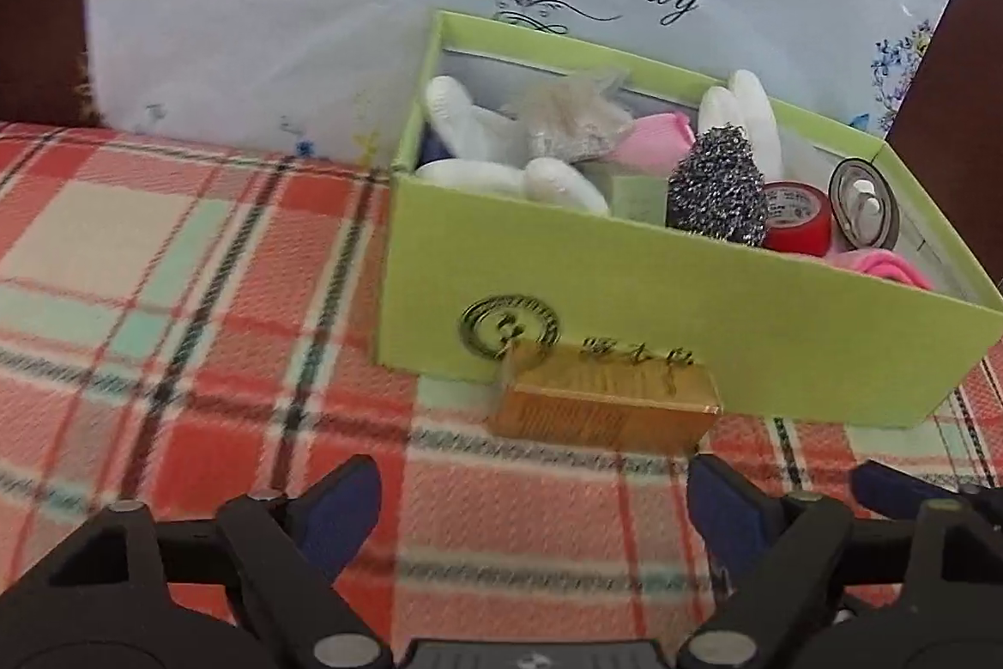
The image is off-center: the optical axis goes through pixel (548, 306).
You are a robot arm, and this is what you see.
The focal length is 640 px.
Taking the camera as the origin, where is the steel scourer? Express it as x, y, z in inches along x forward, y left, z up.
=> (9.5, -2.9, 1.9)
Estimate the camera-relative 3D coordinates of the red tape roll. Units: inches. Axes: x forward, y left, z up.
=> (10.5, -4.6, 1.6)
